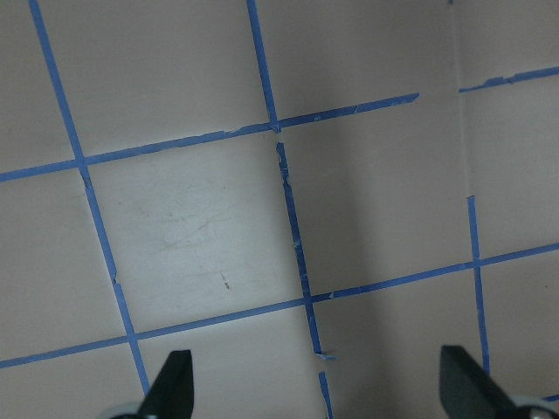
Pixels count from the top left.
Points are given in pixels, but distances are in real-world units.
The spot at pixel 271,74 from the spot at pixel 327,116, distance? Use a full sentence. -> The spot at pixel 271,74 and the spot at pixel 327,116 sit about 86 mm from each other.
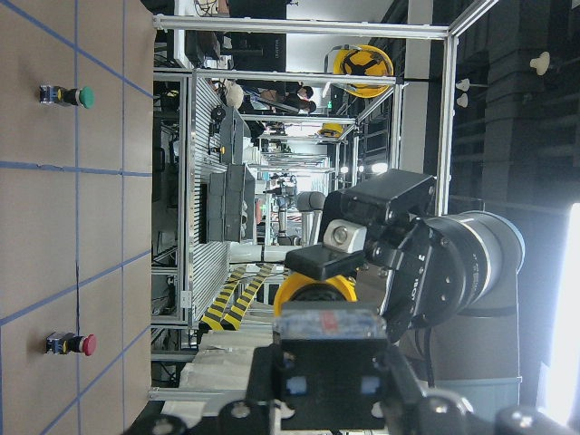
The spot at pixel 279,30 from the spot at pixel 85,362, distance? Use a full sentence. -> The spot at pixel 279,30 and the spot at pixel 85,362 sit about 1082 mm from each other.
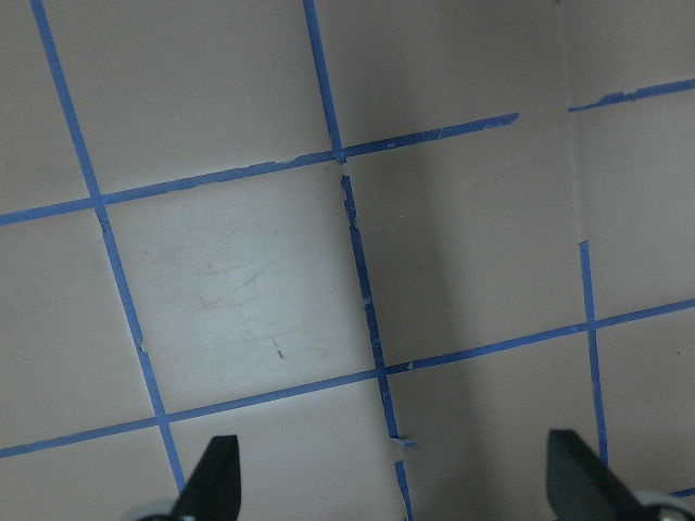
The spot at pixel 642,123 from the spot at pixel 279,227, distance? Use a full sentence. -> The spot at pixel 642,123 and the spot at pixel 279,227 sit about 390 mm from each other.
